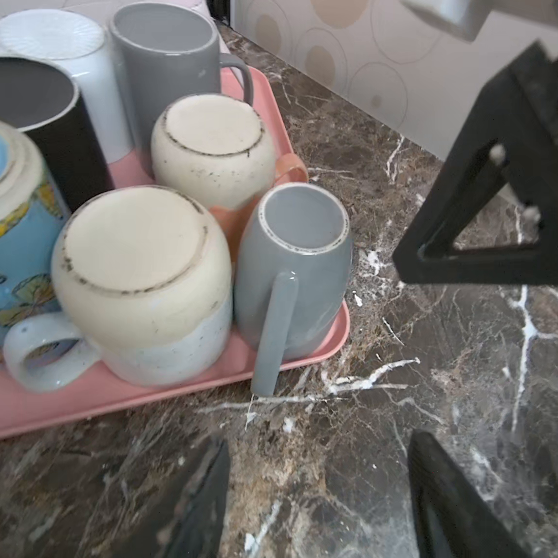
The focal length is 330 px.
- If the jaws kept going straight ahead, would they pass within 0.04 meters of the cream mug near (144, 277)? Return a boolean.
- False
- how far forward along the gripper's pointing direction is the pink tray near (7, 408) relative to the finger tips
- About 0.078 meters
- Along the gripper's axis, how far is the grey mug near (292, 277) ahead of the jaws?
- About 0.091 meters
- For the grey mug near (292, 277), what's the left/right correction for the gripper?
- Left by 0.012 meters
- Quick one: lateral offset from the jaws to the pink tray?
- Left by 0.182 meters
- What's the forward offset of the cream mug near (144, 277) from the fingertips along the tool axis?
- About 0.075 meters
